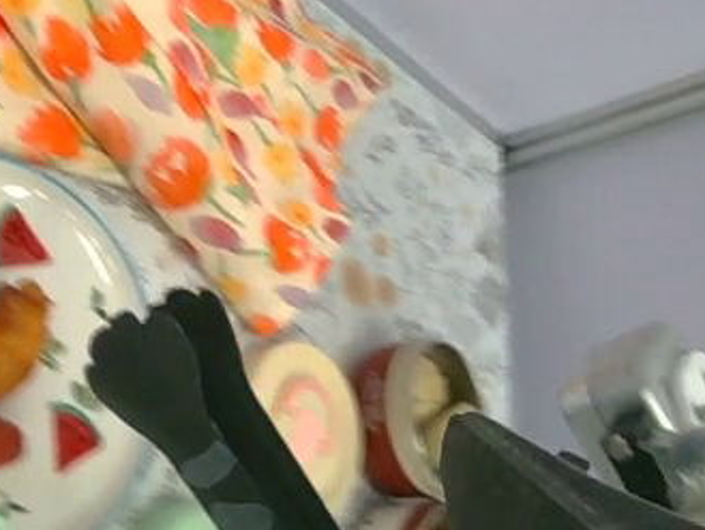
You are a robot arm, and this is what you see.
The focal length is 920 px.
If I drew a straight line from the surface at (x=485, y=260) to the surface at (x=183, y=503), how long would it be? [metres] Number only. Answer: 0.481
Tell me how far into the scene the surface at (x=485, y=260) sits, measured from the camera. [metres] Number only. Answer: 0.915
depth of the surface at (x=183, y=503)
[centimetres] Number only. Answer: 50.8
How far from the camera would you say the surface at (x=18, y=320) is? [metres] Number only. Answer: 0.420
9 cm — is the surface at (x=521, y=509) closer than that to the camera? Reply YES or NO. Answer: NO.
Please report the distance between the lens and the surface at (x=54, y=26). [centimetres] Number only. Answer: 48.1
